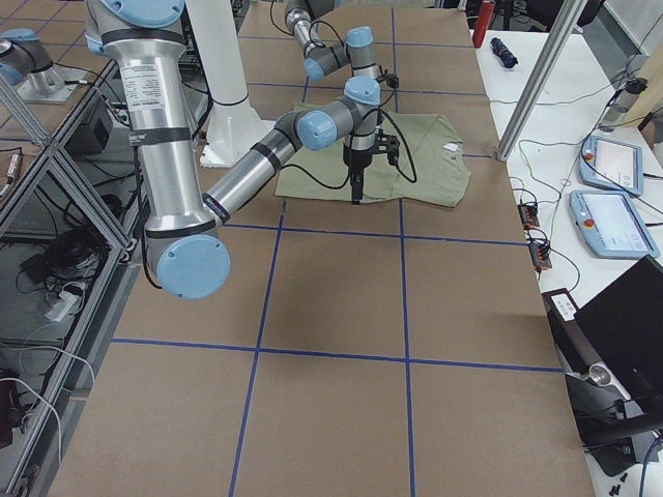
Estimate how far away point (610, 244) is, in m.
1.311
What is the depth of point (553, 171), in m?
1.555
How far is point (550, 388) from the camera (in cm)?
96.2
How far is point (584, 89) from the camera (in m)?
1.879
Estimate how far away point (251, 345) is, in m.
1.026
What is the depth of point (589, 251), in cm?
131.7
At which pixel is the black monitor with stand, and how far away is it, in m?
(609, 345), 0.928 m
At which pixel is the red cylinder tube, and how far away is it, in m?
(485, 15), 1.976 m
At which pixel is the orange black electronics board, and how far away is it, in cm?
(540, 249), 128.3 cm
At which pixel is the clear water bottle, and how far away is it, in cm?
(634, 86), 155.7 cm
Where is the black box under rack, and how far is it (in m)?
(91, 137), 2.426 m
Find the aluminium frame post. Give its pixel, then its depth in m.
(568, 18), 1.019 m
